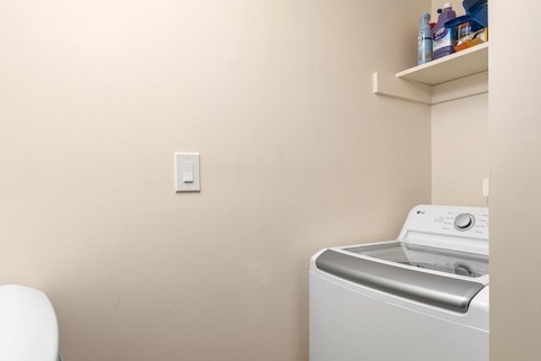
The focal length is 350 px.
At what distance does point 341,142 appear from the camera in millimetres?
1410

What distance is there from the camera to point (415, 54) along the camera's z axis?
5.42 ft

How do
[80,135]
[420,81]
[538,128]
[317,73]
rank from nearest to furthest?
[538,128] < [80,135] < [317,73] < [420,81]

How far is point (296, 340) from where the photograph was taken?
129 cm

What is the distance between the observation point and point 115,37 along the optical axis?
1039 mm

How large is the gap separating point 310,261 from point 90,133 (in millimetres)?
788

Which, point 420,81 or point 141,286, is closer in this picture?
point 141,286

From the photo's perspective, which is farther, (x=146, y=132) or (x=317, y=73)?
(x=317, y=73)

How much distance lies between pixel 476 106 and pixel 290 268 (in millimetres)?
1081

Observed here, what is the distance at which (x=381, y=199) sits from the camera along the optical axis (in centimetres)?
152

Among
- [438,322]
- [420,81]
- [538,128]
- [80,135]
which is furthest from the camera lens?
[420,81]

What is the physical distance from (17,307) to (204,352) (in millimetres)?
590

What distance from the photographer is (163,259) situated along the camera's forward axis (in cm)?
108

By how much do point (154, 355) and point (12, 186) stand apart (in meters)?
0.60

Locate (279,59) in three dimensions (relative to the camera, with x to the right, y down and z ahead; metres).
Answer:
(0.04, -0.43, 1.29)

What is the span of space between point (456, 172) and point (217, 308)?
1.22 metres

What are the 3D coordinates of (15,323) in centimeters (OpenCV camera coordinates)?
(-44, 25, 63)

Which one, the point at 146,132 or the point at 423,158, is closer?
the point at 146,132

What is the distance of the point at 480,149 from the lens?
149 centimetres

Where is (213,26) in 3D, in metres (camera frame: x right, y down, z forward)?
(-0.18, -0.49, 1.18)

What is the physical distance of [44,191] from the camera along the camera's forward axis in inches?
37.4

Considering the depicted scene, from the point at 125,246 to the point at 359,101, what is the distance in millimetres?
1035

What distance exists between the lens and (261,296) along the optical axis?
123cm
